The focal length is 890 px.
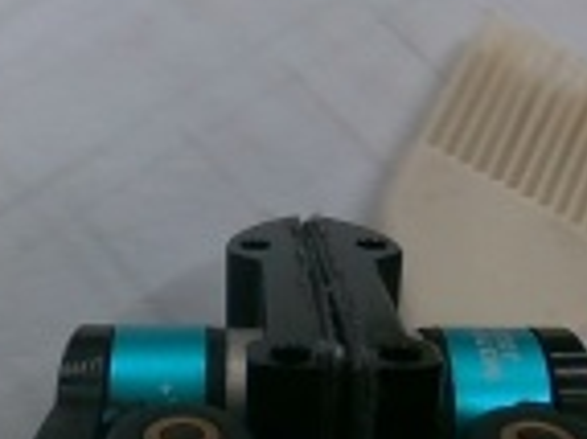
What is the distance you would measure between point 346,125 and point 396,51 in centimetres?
1.7

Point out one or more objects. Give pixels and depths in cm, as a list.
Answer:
- comb [527, 174]: 13.7 cm

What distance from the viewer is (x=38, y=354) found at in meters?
0.11

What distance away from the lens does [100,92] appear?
0.13 m

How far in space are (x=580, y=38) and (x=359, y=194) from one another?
0.05 m

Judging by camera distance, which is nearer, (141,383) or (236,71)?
(141,383)

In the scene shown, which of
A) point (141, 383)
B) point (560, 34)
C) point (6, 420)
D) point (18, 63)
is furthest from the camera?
point (560, 34)

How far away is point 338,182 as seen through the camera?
0.13 meters

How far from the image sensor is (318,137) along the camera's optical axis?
0.433 feet

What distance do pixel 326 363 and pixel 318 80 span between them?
7.7 centimetres

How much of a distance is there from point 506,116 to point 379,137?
21mm

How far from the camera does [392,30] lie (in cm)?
14.4

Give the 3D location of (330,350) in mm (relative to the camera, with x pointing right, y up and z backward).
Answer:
(3, -10, -68)

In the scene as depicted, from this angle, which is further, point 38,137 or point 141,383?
point 38,137

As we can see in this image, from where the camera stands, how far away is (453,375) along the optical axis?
0.08 metres

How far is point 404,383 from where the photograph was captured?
0.07 m

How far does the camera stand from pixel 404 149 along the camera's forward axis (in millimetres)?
134

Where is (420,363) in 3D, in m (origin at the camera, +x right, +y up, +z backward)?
(0.010, -0.011, -0.070)
